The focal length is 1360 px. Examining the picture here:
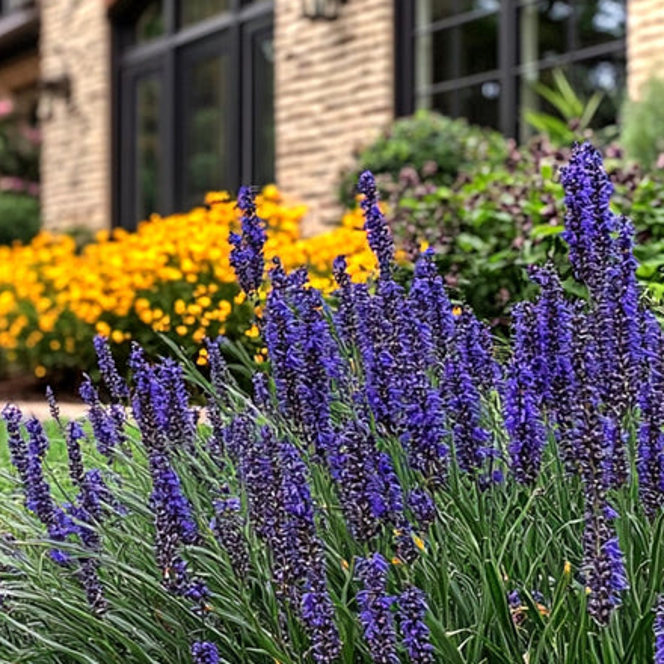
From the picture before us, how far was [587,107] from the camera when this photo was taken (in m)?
7.79

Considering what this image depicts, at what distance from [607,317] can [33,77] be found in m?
15.6

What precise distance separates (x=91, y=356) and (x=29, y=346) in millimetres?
846

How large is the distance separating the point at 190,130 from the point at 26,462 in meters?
10.6

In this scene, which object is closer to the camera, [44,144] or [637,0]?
[637,0]

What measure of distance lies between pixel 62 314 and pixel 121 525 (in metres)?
5.94

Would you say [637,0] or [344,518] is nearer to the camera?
[344,518]

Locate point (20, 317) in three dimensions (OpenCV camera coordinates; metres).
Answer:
(-2.03, -0.09, 8.77)

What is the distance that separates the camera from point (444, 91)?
8.93m

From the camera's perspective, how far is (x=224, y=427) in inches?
89.6

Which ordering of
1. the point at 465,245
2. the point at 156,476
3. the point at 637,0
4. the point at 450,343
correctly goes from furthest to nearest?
the point at 637,0 → the point at 465,245 → the point at 450,343 → the point at 156,476

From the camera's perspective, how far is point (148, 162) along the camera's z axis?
1296 cm

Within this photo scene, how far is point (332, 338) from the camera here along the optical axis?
237 centimetres

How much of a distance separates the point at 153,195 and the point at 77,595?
1102 cm

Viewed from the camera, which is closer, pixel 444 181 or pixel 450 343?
pixel 450 343

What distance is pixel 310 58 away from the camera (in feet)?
32.1

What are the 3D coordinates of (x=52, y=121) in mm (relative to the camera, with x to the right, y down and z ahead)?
(-2901, -2184, 13992)

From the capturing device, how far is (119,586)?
2.07 m

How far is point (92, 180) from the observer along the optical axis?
13212 millimetres

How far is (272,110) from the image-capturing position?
36.4 feet

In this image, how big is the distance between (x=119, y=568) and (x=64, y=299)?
19.6 feet

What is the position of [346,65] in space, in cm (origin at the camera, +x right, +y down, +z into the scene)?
(10, -183, 939)

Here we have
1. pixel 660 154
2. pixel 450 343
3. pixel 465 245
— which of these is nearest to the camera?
pixel 450 343
